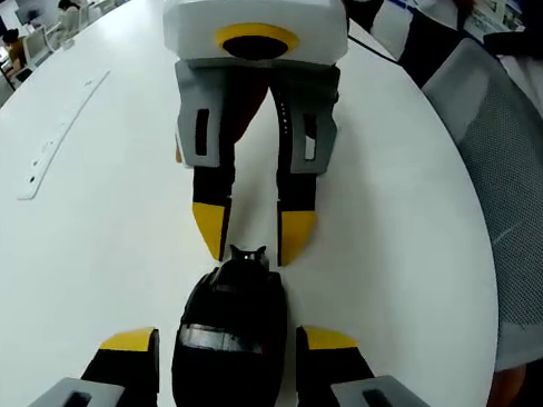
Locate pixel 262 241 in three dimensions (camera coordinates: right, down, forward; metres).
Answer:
(-0.007, 0.029, 0.178)

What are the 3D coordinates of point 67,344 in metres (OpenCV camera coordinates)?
(-0.172, 0.123, 0.118)

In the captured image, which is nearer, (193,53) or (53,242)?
(193,53)

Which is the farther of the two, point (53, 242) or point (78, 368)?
point (53, 242)

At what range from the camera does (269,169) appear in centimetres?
21.1

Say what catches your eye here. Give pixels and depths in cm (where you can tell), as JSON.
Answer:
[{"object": "grey mesh chair", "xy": [520, 188]}, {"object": "case", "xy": [228, 345], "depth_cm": 6.4}]

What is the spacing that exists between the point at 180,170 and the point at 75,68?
537mm

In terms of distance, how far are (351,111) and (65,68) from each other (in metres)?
0.722

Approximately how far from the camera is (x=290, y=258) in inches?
6.50

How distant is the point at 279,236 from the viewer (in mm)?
152

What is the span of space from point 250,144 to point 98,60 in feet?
1.599

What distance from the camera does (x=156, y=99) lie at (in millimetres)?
263

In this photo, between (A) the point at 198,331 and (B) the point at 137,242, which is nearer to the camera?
(A) the point at 198,331

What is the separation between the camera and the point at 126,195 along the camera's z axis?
0.192 m

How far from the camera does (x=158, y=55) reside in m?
0.339

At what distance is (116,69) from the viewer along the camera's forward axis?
32.5 cm

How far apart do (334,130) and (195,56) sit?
8.2 centimetres

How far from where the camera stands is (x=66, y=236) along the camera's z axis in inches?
6.56
